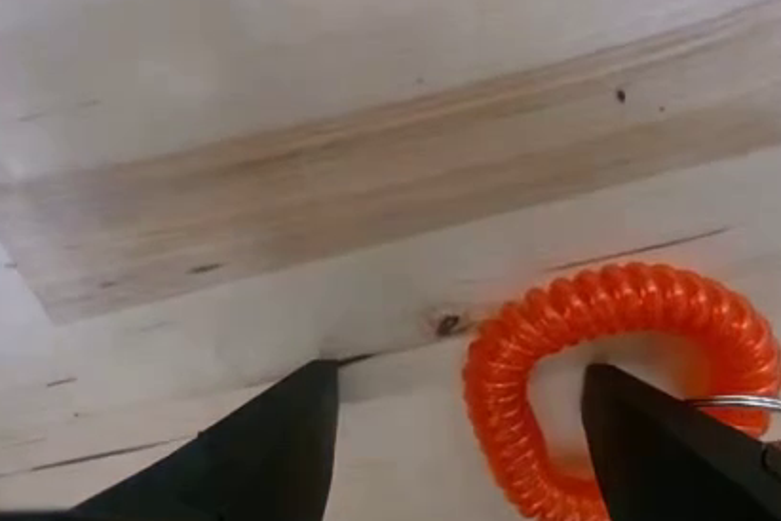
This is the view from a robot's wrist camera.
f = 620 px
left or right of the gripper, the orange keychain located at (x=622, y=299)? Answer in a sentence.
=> From the hand's current position, the orange keychain located at (x=622, y=299) is to the right.
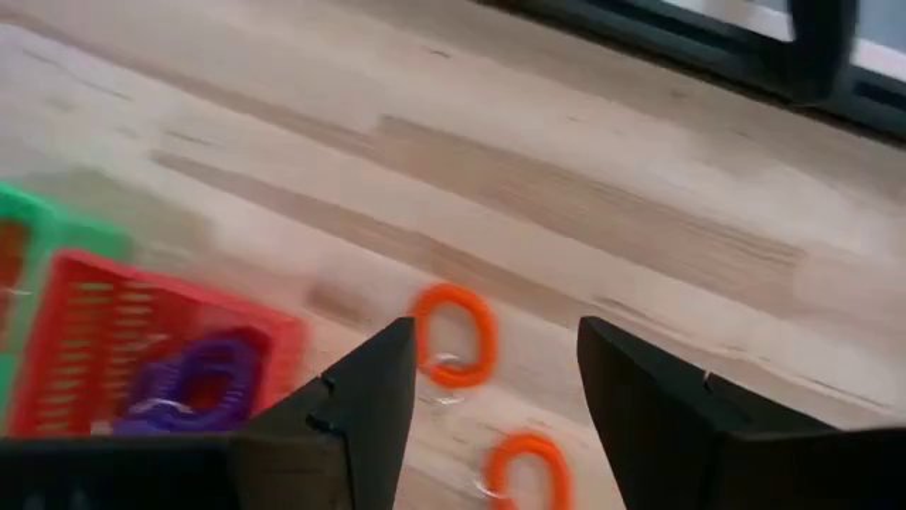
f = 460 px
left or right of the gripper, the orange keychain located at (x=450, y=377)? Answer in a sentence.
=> From the hand's current position, the orange keychain located at (x=450, y=377) is to the left.
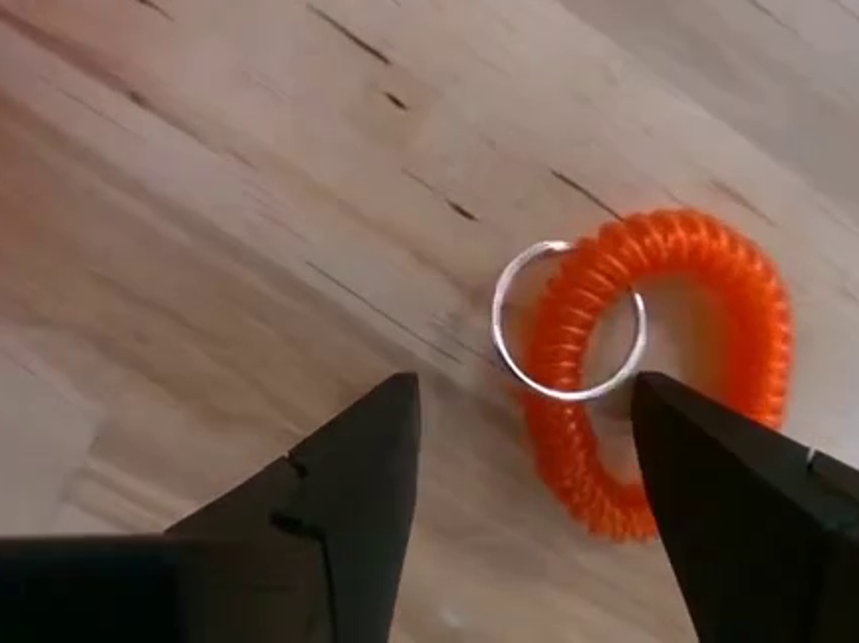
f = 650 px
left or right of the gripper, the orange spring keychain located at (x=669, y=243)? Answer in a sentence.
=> From the hand's current position, the orange spring keychain located at (x=669, y=243) is to the right.
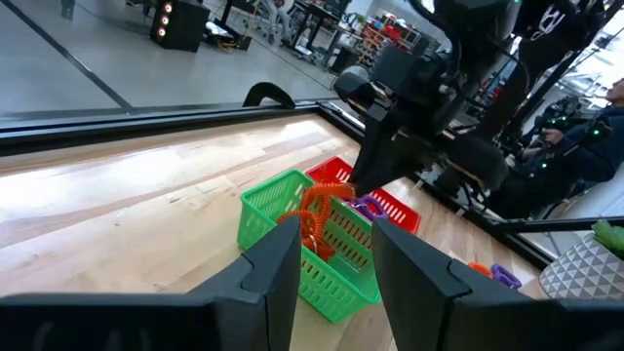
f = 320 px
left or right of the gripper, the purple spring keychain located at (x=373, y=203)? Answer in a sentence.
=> From the hand's current position, the purple spring keychain located at (x=373, y=203) is to the right.
